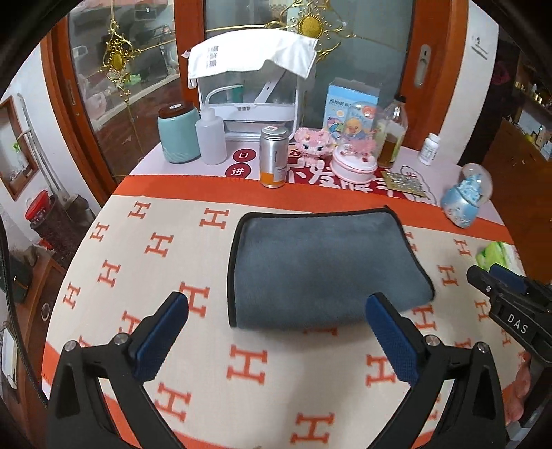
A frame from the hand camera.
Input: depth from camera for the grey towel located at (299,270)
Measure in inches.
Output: 11.5 inches
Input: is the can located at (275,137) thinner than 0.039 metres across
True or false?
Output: false
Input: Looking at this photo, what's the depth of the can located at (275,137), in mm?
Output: 336 millimetres
